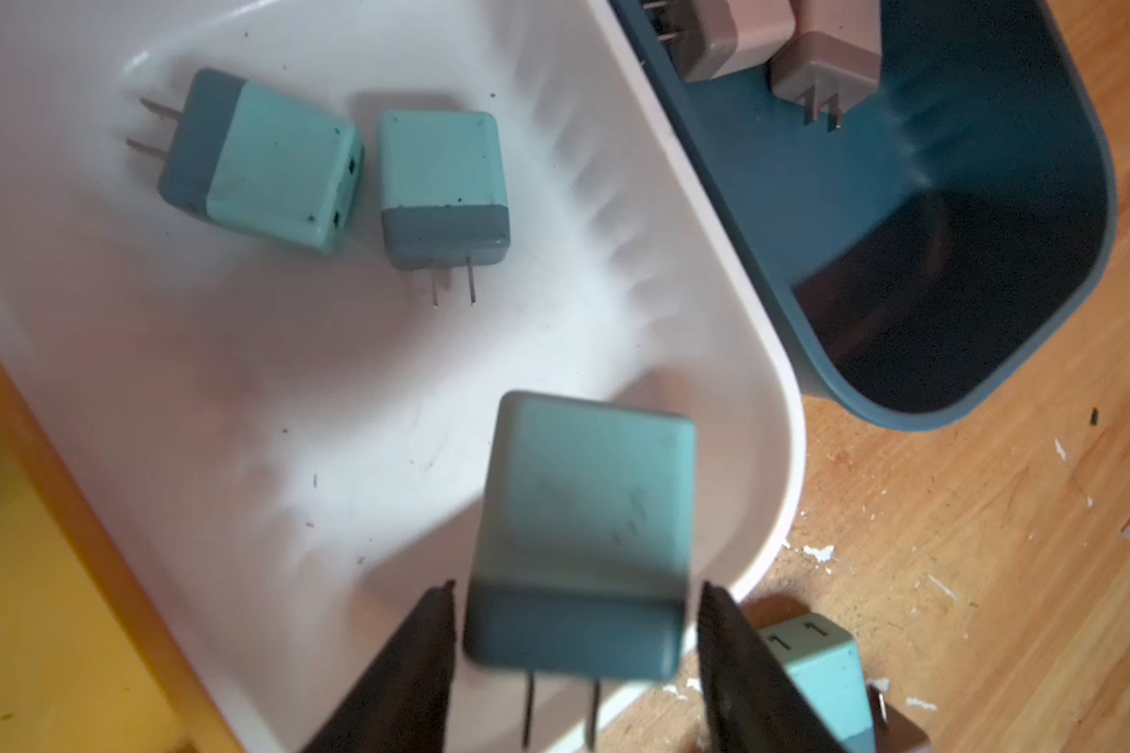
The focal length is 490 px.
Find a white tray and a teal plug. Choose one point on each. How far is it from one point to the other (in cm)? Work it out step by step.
White tray: at (223, 368), depth: about 16.2 cm
Teal plug: at (262, 158), depth: about 14.7 cm
Gap in the image plane: about 6.5 cm
Depth gap = 16.2 - 14.7 = 1.5 cm
Distance = sqrt(gap in the image plane^2 + depth gap^2) = sqrt(6.5^2 + 1.5^2) = 6.7 cm
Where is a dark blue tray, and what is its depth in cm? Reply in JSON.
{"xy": [921, 230], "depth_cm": 24.5}
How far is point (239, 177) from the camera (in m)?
0.14
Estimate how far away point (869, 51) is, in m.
0.21
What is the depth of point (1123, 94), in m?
0.30
